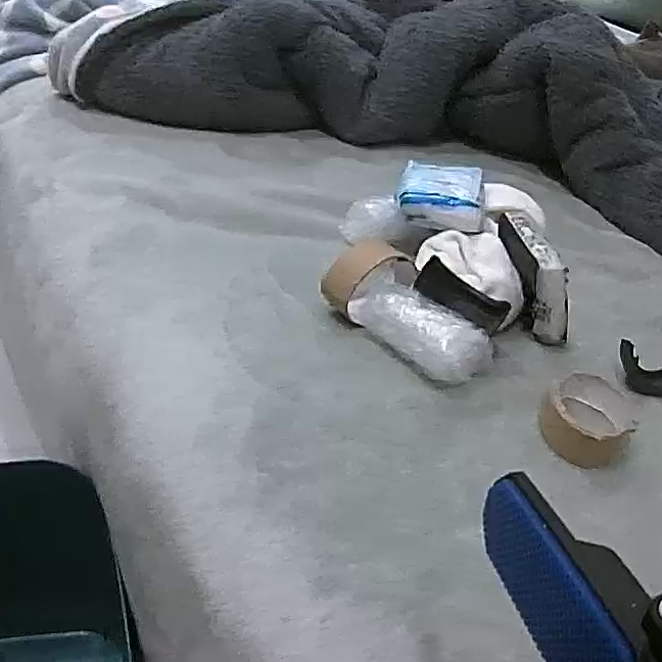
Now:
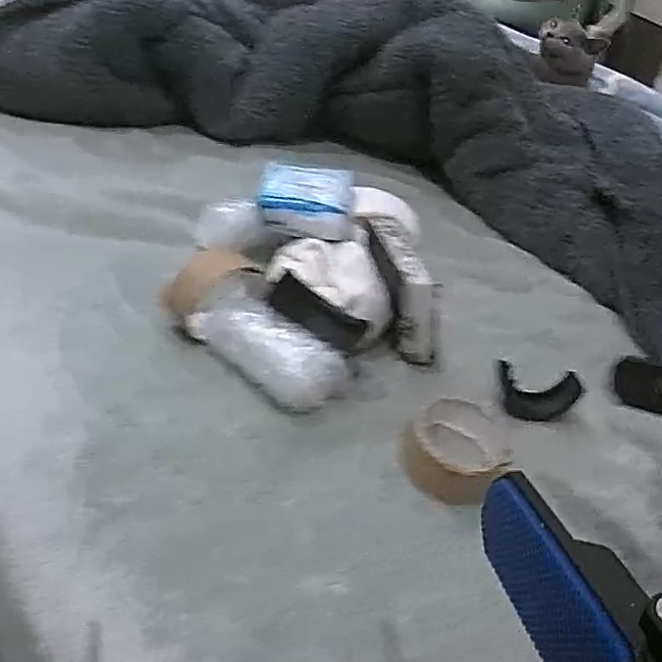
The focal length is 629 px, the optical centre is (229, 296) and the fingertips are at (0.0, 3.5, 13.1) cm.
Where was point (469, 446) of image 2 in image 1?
[599, 417]
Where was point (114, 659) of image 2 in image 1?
[283, 609]
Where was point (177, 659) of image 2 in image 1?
[344, 605]
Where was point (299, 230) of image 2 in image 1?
[440, 223]
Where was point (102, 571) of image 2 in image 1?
[275, 529]
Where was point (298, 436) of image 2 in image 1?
[450, 407]
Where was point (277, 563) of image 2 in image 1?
[436, 517]
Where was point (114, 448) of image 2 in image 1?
[284, 421]
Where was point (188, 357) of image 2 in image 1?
[347, 338]
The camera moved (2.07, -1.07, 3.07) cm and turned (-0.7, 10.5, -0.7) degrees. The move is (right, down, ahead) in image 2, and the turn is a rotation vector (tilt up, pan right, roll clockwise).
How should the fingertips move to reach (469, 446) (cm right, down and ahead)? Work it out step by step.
Match in image 1: (599, 417)
Lens distortion: too large to triangulate
Depth by eye ≈ 26.9 cm
Right of the camera ≈ 11.1 cm
Down from the camera ≈ 6.9 cm
From the fingertips = (right, down, depth) - fingertips = (11.1, 6.9, 26.9) - (0.0, 3.5, 13.1) = (11.1, 3.4, 13.8) cm
Would closing now pinch that exact spot? no
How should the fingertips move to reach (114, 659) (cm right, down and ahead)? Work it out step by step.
Match in image 1: (283, 609)
Lens distortion: too large to triangulate
Depth by eye ≈ 20.0 cm
Right of the camera ≈ -4.2 cm
Down from the camera ≈ 13.3 cm
From the fingertips = (right, down, depth) - fingertips = (-4.2, 13.3, 20.0) - (0.0, 3.5, 13.1) = (-4.2, 9.8, 6.9) cm
Would closing now pinch that exact spot? no
